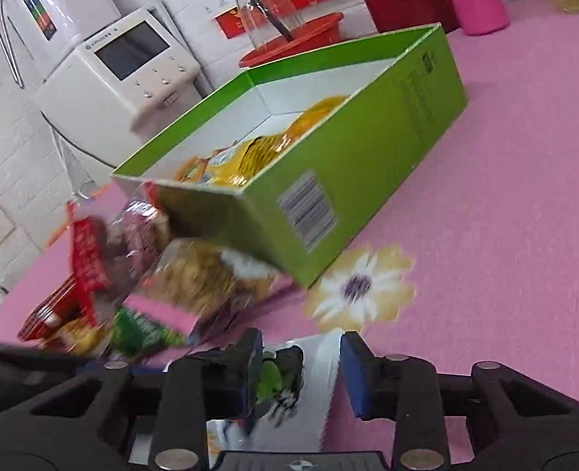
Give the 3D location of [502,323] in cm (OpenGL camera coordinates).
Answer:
(8.6, -3.6, -15.2)

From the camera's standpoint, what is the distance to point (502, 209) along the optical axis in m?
0.20

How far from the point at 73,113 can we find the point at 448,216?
1.01m

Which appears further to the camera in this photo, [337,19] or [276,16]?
[276,16]

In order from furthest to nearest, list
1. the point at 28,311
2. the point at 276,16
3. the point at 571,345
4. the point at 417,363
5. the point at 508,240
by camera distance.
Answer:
the point at 276,16
the point at 28,311
the point at 508,240
the point at 571,345
the point at 417,363

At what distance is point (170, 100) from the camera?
88.7 cm

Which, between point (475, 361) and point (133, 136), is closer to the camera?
point (475, 361)

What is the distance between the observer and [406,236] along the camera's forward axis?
22.5cm

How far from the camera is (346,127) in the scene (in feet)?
0.75

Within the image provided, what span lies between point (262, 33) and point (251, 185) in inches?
21.10

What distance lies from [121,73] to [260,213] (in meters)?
0.77

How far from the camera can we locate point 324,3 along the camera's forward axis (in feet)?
2.15

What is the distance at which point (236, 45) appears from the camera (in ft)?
2.79

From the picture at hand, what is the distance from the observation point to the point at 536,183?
0.656 ft

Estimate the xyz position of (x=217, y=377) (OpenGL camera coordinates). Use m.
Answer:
(-0.018, -0.035, -0.099)

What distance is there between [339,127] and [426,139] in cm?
8.5

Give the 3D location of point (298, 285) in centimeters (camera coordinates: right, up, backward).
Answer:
(0.5, -2.8, -23.3)

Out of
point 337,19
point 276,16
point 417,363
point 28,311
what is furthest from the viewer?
point 276,16

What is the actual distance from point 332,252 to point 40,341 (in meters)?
0.26

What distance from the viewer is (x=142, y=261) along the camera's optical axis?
0.26 m

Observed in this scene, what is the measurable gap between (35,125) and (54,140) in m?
0.08

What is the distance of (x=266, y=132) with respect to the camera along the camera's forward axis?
47.3 cm

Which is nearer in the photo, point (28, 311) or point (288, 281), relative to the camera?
point (288, 281)
